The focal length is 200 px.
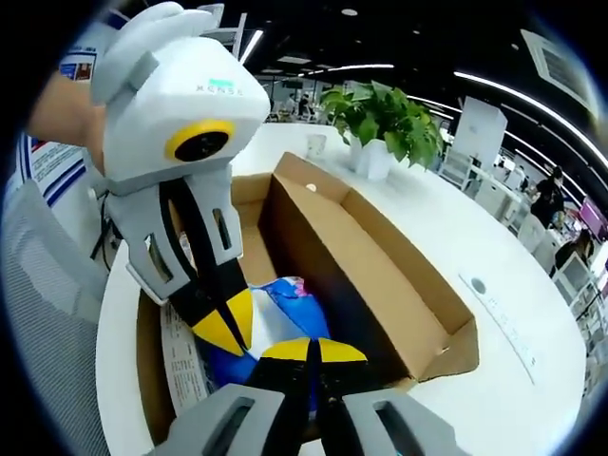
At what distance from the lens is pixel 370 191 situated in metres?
0.496

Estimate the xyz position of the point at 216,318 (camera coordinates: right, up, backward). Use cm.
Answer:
(-5.8, -4.5, -10.5)

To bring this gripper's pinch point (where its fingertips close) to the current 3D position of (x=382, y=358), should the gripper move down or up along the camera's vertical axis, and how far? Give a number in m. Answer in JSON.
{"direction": "down", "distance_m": 0.019}

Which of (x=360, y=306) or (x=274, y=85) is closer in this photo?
(x=360, y=306)

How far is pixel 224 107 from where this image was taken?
0.162 ft

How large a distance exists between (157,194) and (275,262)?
0.190m

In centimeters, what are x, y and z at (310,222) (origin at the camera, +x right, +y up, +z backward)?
(-0.3, 2.1, -18.8)

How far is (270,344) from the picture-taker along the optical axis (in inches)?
5.05

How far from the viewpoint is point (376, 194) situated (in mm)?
491

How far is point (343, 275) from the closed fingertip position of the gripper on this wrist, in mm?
39

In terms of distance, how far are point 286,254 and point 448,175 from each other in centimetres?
319.1

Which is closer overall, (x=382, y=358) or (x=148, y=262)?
(x=148, y=262)

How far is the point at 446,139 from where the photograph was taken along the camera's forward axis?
13.107 feet

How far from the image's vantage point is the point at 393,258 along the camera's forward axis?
272mm

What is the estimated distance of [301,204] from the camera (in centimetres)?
22.3

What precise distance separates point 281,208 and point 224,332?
0.171m

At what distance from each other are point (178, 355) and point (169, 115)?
136 millimetres

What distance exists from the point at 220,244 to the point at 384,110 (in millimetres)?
504

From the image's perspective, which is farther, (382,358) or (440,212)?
(440,212)

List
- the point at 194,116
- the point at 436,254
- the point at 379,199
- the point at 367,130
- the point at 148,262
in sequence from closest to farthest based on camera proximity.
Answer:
the point at 194,116 < the point at 148,262 < the point at 436,254 < the point at 367,130 < the point at 379,199

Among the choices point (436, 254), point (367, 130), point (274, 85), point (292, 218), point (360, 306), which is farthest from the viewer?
point (274, 85)

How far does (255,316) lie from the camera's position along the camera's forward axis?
0.142m

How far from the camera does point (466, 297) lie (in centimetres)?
25.4

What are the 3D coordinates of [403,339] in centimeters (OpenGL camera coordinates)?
(6.1, -6.4, -11.5)

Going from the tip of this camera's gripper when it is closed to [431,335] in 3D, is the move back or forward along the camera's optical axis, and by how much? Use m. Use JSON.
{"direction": "forward", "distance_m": 0.024}

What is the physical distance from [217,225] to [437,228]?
46.3cm

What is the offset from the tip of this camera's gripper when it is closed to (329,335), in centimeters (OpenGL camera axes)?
(0.1, -1.8, -2.2)
